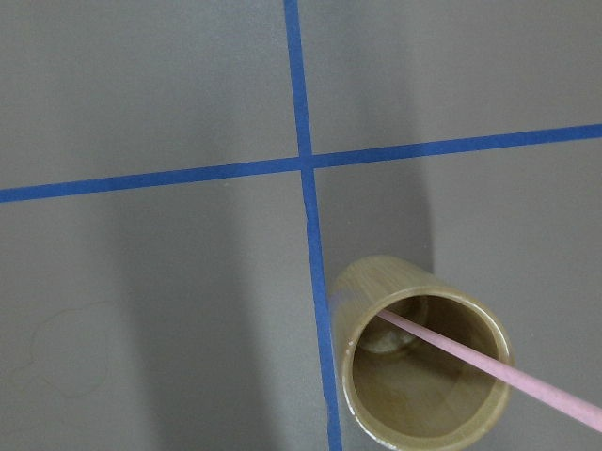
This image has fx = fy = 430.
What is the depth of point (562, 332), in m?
0.331
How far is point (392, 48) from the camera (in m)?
0.318
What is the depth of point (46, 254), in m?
0.331
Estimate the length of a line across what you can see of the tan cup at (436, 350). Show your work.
Physical size ≈ 8.1 cm
Edges: (337, 359), (509, 345)
Apparent size = √((509 - 337)² + (359 - 345)²) = 173 px
